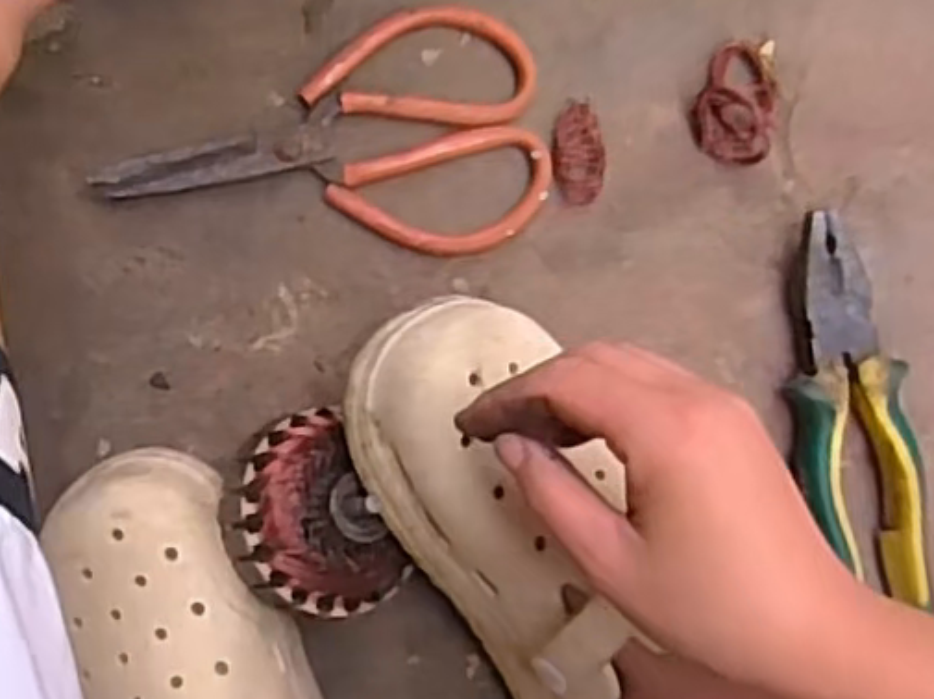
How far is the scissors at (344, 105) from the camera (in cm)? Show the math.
Edges: (117, 167), (518, 235)
Physical size across the view ≈ 18.3 cm
Size in pixels = √((518 − 117)² + (235 − 167)²) = 407 px
Focal length ≈ 1120 px
Depth = focal length × physical size ÷ size in pixels = 1120 × 18.3 ÷ 407 = 50.4 cm
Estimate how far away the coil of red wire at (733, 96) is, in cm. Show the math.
Edges: (733, 41), (733, 166)
Physical size across the view ≈ 5.7 cm
Size in pixels = 166 − 41 = 125 px
Depth = focal length × physical size ÷ size in pixels = 1120 × 5.7 ÷ 125 = 51.1 cm
